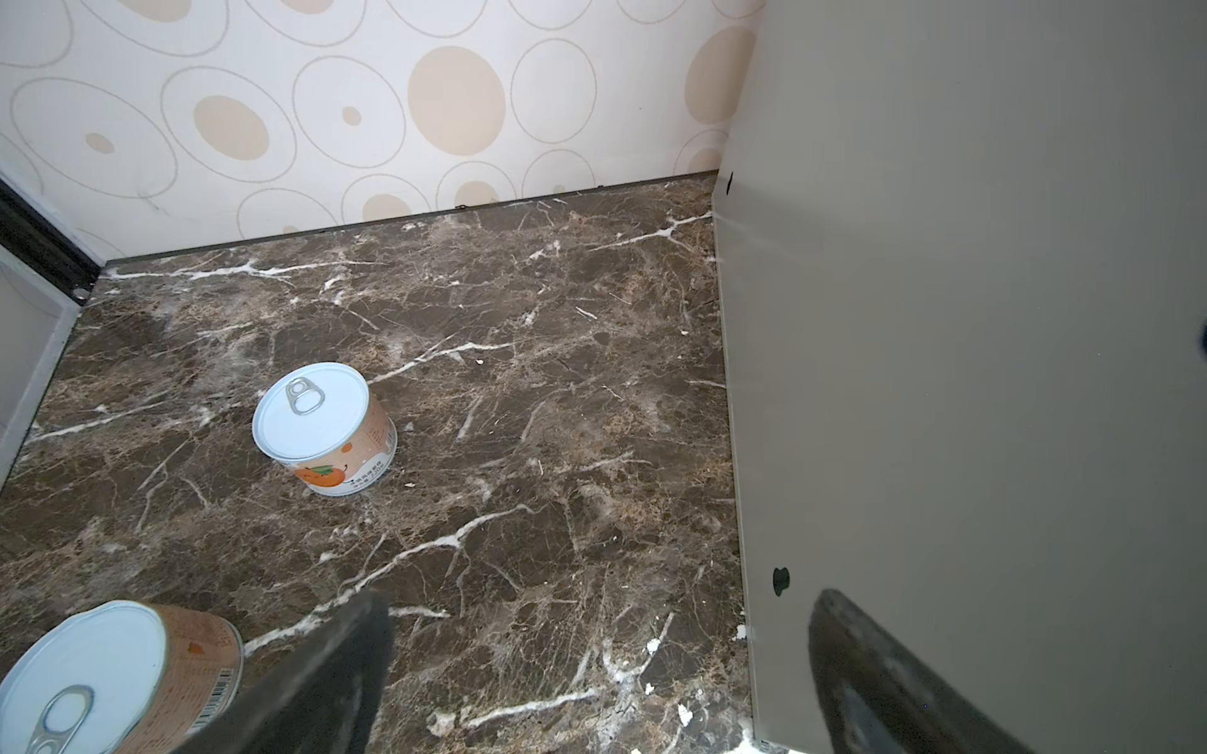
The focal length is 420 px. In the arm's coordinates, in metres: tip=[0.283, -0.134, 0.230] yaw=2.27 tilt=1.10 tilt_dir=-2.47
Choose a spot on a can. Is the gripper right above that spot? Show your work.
Can: pixel (324, 430)
Where the gripper would land: (577, 680)
Error right in the picture ≈ -0.179 m
Error up in the picture ≈ 0.132 m
Picture right, in the arm's axes = (cos(yaw), sin(yaw)) = (cos(2.27), sin(2.27)) = (-0.644, 0.765)
Picture up, in the arm's axes = (-sin(yaw), cos(yaw)) = (-0.765, -0.644)
Move = error right × picture right + error up × picture up = -0.179 × (-0.644, 0.765) + 0.132 × (-0.765, -0.644) = (0.014, -0.222) m
Goal = tip + move = (0.283, -0.134) + (0.014, -0.222) = (0.297, -0.356) m
Length of the move = √(0.014² + (-0.222)²) = 0.222 m
Lined up (within 0.02 m)? 0.222 ≥ 0.02, so no
